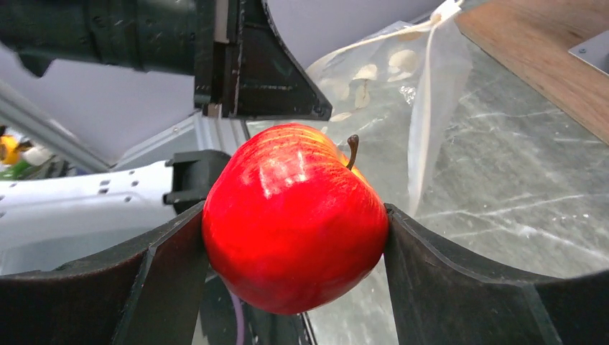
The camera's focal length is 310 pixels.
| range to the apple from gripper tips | 0.05 metres |
